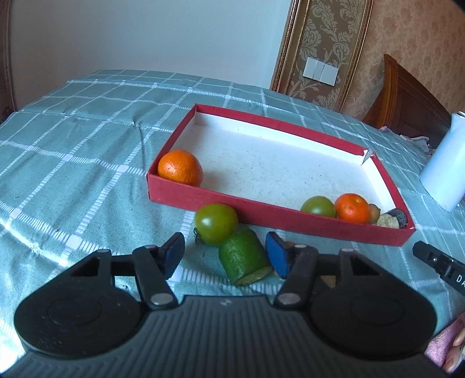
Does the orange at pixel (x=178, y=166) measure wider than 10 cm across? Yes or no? No.
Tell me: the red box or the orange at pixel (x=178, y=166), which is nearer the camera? The orange.
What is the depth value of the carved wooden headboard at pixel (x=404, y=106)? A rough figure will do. 88 cm.
